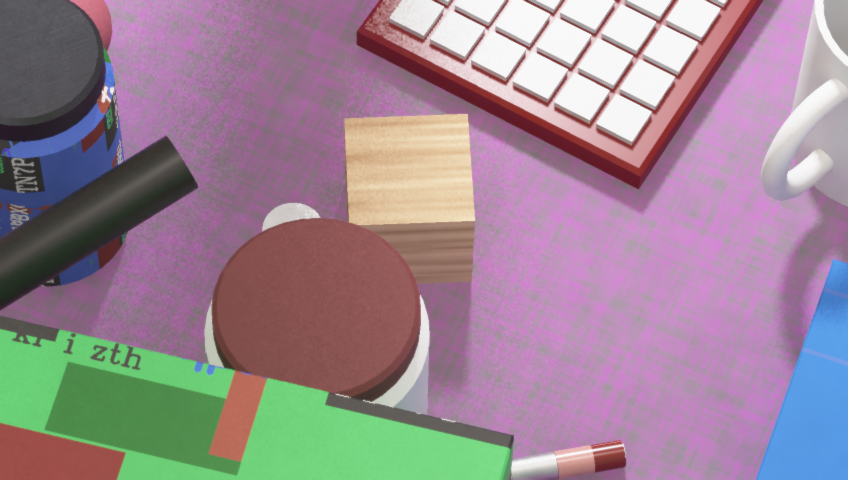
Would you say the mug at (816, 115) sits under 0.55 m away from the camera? no
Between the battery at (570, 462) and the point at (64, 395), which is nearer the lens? the point at (64, 395)
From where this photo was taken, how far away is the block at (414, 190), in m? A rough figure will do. 1.3 m
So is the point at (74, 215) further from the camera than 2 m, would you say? no
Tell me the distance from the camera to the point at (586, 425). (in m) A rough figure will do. 1.3 m
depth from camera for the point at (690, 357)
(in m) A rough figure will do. 1.3 m
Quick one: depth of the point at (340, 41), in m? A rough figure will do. 1.3 m
